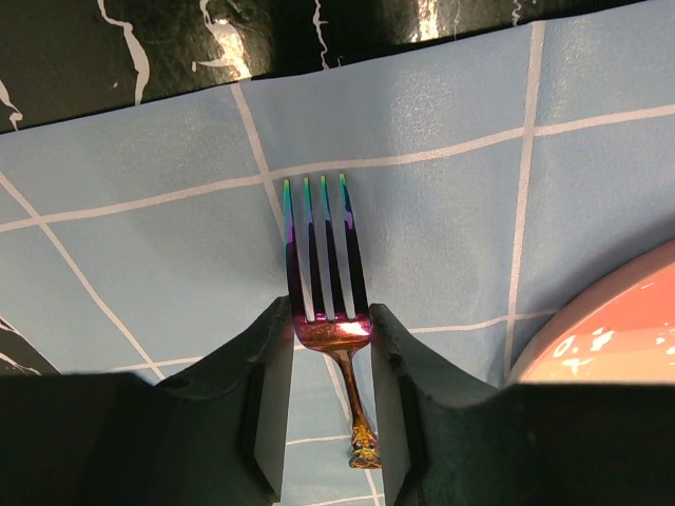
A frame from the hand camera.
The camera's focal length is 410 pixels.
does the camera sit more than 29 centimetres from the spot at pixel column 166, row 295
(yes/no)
No
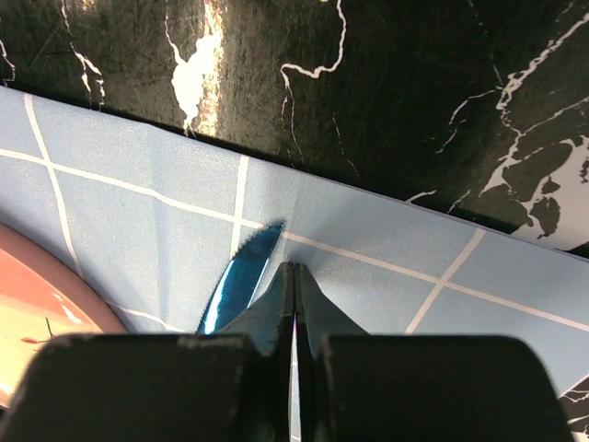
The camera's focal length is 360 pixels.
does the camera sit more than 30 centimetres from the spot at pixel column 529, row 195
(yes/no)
No
